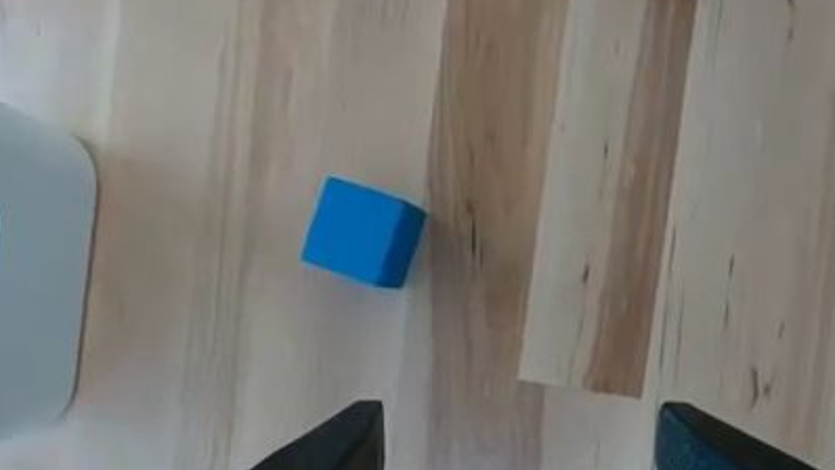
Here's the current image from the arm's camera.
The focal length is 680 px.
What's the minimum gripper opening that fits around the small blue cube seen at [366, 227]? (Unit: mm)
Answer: 37mm or so.
